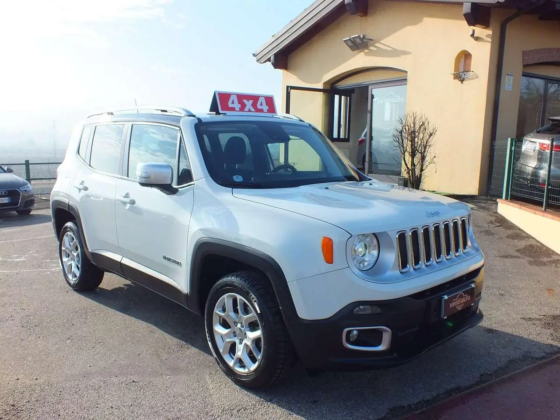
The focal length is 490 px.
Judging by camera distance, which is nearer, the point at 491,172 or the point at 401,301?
the point at 401,301

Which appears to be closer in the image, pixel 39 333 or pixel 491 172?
pixel 39 333

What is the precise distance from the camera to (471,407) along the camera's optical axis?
3123 mm

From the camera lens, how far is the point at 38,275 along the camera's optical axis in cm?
620

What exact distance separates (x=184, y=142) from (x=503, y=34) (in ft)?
27.0

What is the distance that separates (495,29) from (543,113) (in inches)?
114

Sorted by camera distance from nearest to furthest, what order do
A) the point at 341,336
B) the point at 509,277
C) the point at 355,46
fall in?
the point at 341,336, the point at 509,277, the point at 355,46

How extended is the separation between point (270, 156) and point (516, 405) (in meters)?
2.57

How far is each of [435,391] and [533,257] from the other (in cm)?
414

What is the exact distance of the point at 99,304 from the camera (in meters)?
5.09

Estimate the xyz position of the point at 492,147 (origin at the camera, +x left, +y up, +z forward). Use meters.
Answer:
(-4.32, 1.27, 9.90)

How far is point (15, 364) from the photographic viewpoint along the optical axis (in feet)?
12.4

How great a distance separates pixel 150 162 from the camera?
13.6 feet

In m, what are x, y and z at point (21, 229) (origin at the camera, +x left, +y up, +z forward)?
(5.21, -0.40, 9.80)

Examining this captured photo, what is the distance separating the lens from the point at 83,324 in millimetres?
4551

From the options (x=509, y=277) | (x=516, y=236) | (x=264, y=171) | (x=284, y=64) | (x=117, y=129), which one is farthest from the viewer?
(x=284, y=64)

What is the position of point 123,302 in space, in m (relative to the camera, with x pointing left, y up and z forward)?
(1.66, -0.98, 5.16)

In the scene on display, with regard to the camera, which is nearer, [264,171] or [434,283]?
[434,283]

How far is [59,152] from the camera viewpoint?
1247 inches

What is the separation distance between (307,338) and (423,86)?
922 centimetres

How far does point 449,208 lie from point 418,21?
28.1 ft

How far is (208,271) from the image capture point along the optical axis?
3590mm

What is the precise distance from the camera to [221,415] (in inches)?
120
